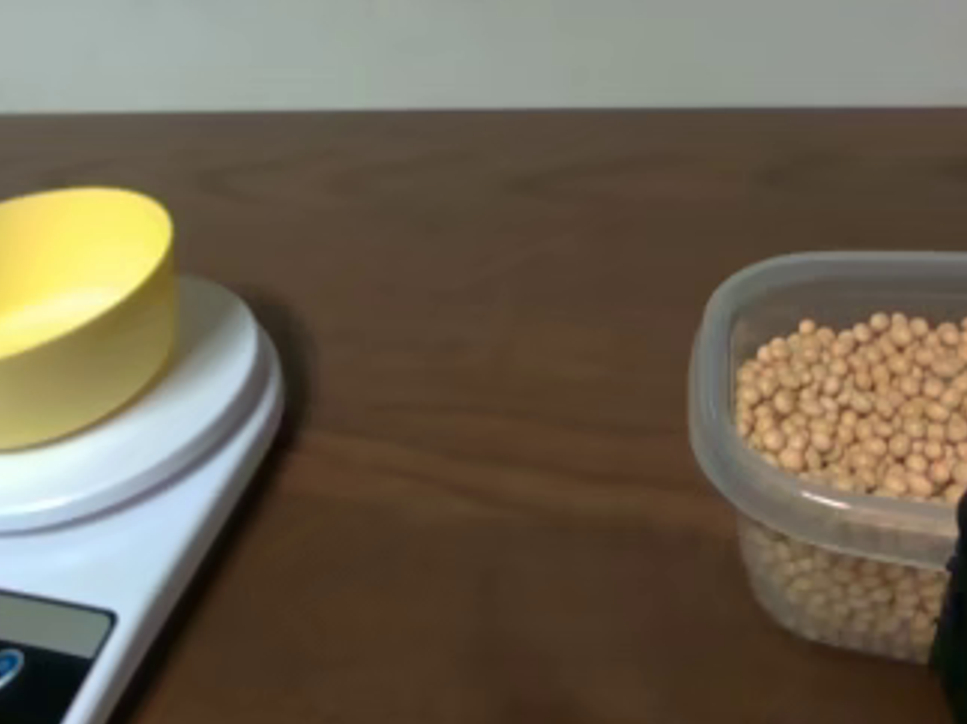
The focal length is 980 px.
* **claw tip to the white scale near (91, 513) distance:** 24.4 centimetres.
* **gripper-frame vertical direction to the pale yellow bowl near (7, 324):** Down.
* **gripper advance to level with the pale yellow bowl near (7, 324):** 26.4 centimetres.
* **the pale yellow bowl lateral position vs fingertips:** Left: 17.4 centimetres.
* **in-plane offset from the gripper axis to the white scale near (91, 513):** Left: 11.4 centimetres, then down: 12.8 centimetres.
